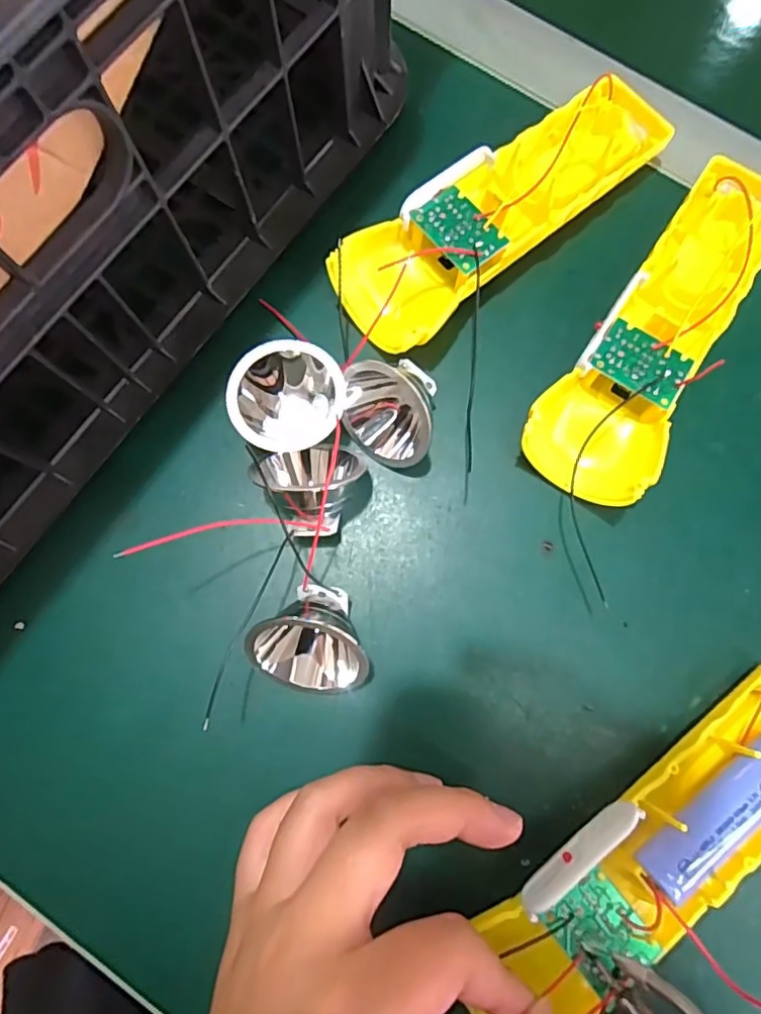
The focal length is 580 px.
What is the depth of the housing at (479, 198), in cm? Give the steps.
Edges: (349, 321), (634, 90)
Physical size ≈ 16.0 cm
Size in pixels = √((634 - 349)² + (321 - 90)²) = 367 px
Depth = focal length · physical size / size in pixels = 580 · 16.0 / 367 = 25.3 cm
